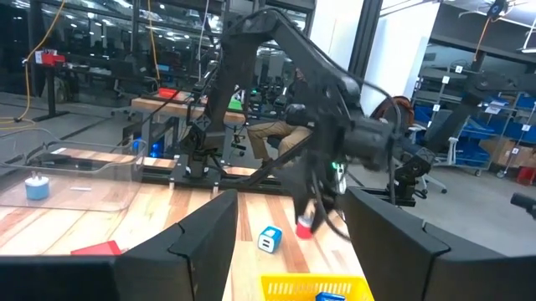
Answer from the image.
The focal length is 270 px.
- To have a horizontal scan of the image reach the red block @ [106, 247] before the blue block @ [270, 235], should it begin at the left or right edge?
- left
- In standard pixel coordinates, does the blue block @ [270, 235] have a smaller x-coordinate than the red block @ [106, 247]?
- no
